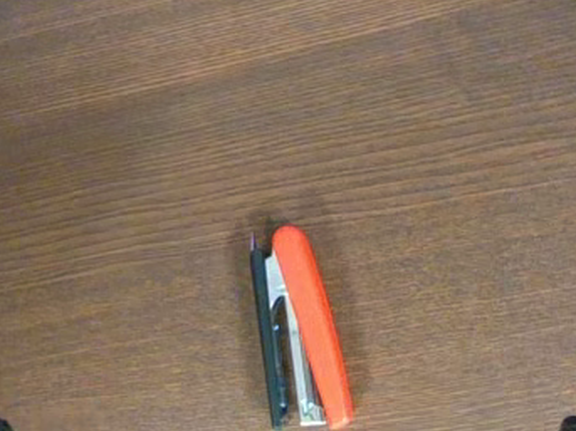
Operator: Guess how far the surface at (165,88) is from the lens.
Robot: 34.1 cm
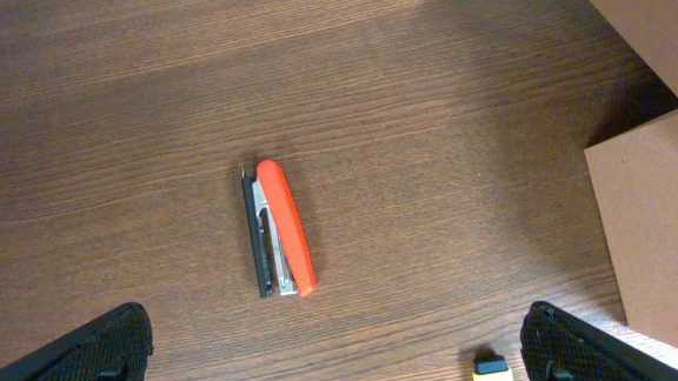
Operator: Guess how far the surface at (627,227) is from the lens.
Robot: 25.2 cm
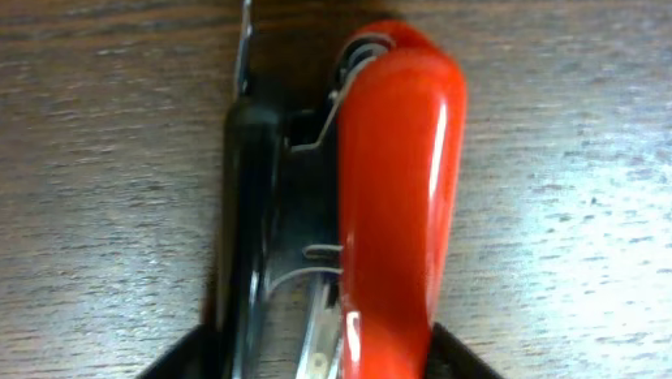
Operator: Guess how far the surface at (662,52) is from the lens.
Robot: 7.0 cm
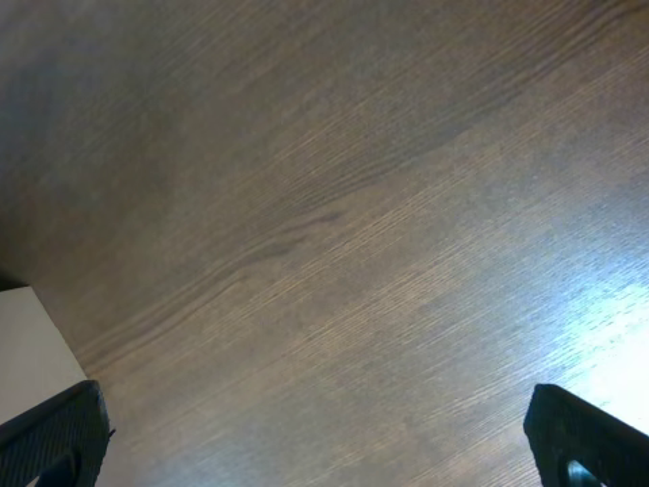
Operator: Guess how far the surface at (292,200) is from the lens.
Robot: 36.8 cm
